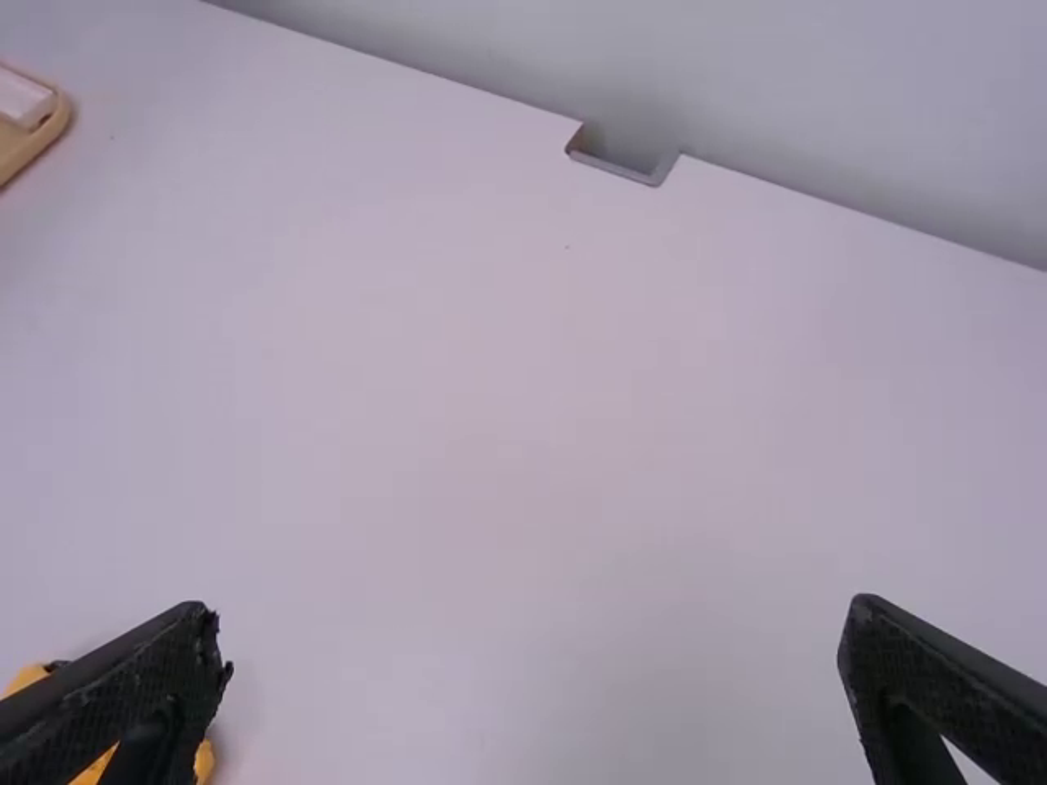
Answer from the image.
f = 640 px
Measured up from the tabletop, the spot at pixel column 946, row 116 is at 5.0 centimetres.
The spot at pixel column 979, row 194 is 1.5 centimetres above the tabletop.
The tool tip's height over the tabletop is 18.3 centimetres.
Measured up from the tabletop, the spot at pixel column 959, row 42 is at 8.4 centimetres.
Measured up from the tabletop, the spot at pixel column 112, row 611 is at 0.0 centimetres.
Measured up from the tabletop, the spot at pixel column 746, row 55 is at 5.3 centimetres.
